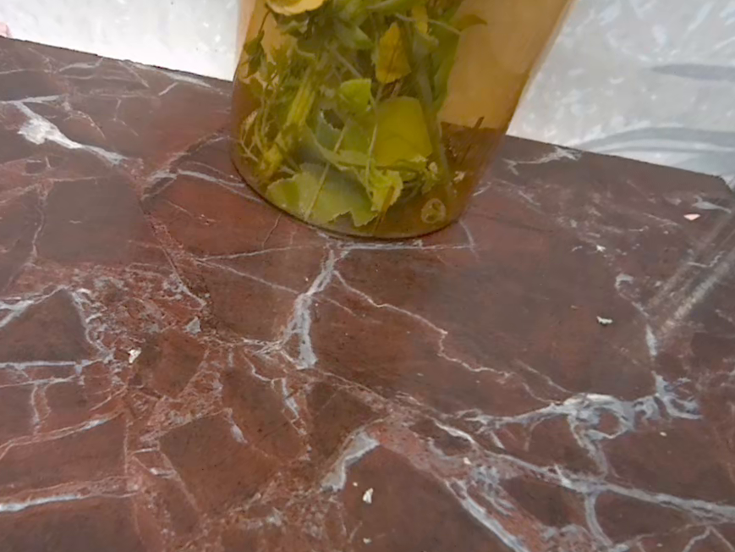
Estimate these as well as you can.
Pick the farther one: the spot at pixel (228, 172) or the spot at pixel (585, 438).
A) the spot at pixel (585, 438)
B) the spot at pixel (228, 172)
B) the spot at pixel (228, 172)

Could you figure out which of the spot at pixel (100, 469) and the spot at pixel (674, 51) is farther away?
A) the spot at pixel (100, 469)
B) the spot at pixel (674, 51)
B) the spot at pixel (674, 51)

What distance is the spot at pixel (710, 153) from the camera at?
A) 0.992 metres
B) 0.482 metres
B) 0.482 metres

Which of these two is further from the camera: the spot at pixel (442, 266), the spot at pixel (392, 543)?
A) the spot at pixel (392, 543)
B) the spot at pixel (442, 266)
B) the spot at pixel (442, 266)

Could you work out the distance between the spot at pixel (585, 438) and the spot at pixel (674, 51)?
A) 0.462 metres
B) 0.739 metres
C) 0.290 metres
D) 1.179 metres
C) 0.290 metres

